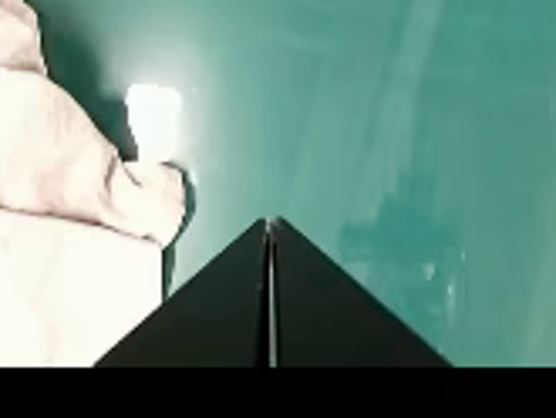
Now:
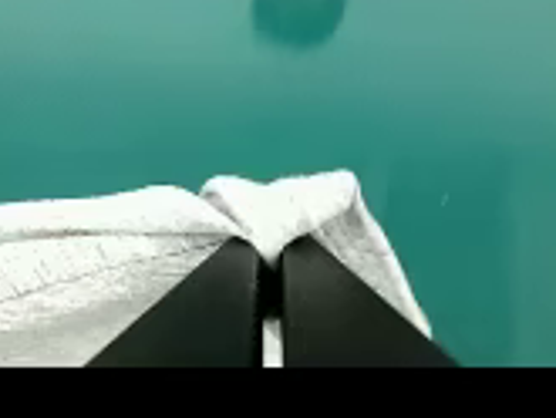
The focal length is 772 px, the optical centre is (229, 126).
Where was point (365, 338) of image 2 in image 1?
on the gripper
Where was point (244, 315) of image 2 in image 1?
on the gripper
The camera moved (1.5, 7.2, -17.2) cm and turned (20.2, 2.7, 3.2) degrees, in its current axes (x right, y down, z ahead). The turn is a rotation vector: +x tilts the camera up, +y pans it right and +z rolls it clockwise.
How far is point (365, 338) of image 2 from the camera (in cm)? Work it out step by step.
Match in image 1: it moves with the camera, so can't triangulate
Depth: about 10.9 cm
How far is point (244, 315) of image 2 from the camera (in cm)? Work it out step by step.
Match in image 1: it moves with the camera, so can't triangulate
Depth: about 12.6 cm
